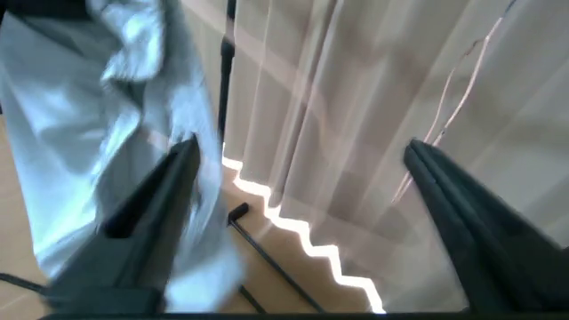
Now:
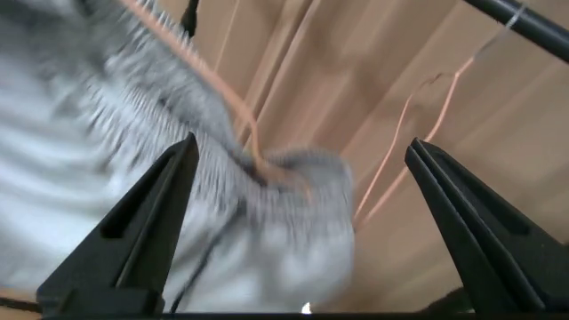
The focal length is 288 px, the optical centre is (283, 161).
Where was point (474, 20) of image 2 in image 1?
out of view
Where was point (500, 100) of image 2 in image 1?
[557, 54]
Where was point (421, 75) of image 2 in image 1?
[461, 47]
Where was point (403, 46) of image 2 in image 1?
[435, 22]
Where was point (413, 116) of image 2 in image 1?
[460, 90]
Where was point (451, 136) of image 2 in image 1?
[506, 103]
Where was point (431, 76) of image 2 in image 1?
[472, 46]
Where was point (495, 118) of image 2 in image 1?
[555, 75]
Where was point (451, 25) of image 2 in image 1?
out of view
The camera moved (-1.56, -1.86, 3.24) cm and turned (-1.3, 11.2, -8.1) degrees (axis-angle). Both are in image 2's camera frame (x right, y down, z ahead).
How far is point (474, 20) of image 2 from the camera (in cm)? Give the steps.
In image 1: out of view, so can't triangulate
Depth ~ 45.8 cm
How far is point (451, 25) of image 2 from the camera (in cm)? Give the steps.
In image 1: out of view, so can't triangulate
Depth ~ 47.8 cm
